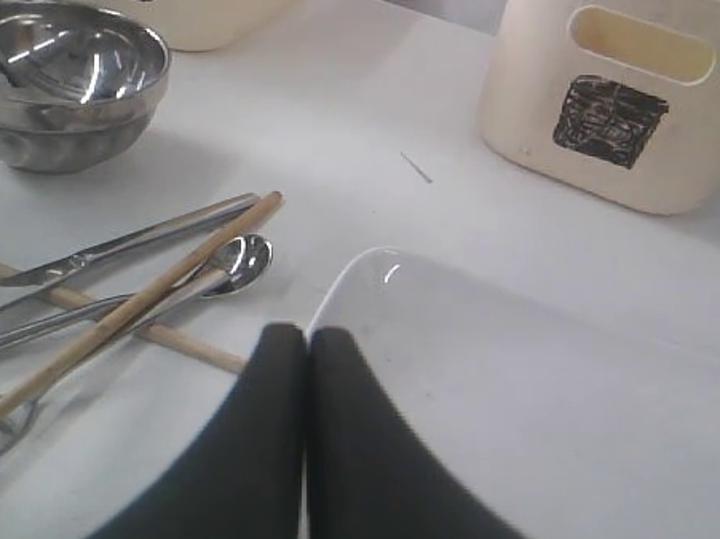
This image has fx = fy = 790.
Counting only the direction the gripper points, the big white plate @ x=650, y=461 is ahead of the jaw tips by 16.7 cm.
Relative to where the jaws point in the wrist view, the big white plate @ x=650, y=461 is 16.0 cm down.
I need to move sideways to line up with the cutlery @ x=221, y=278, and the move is 3.9 cm to the left.
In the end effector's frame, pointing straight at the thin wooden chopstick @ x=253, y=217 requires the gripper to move down.
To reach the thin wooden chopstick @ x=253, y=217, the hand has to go left.
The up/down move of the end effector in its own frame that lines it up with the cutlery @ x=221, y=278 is 10.7 cm down.
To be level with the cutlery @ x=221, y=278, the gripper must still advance 23.1 cm.
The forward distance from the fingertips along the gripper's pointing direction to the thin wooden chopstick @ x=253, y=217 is 28.0 cm.
